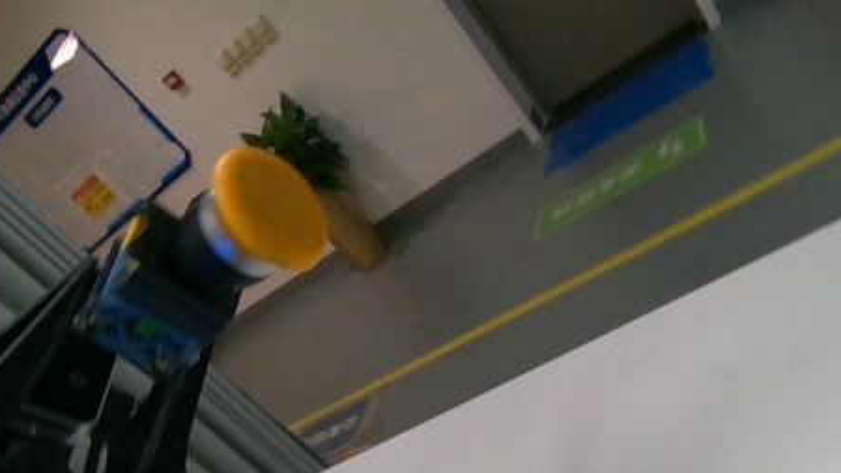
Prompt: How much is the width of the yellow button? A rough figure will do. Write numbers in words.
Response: four centimetres

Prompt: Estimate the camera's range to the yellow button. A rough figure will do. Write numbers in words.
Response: twenty centimetres

